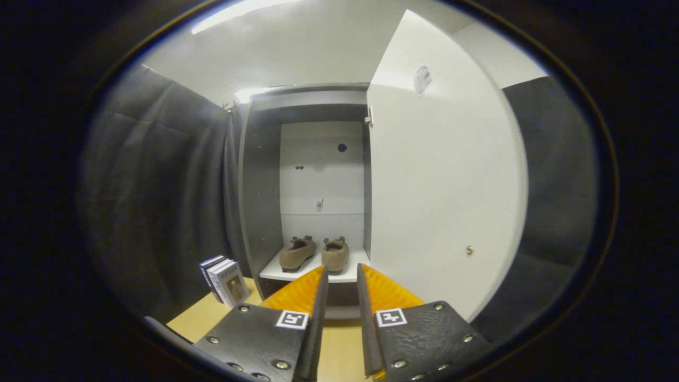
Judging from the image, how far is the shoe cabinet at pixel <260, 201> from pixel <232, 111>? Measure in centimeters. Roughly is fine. approx 99 centimeters
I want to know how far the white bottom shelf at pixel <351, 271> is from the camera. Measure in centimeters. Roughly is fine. Depth: 46 centimeters.
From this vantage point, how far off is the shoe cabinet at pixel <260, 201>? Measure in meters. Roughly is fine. I'd estimate 0.49 meters.
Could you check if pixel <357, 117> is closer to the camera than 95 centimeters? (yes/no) yes
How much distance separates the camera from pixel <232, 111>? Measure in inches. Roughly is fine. Depth: 38 inches.
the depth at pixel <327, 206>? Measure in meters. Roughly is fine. The depth is 0.70 meters.
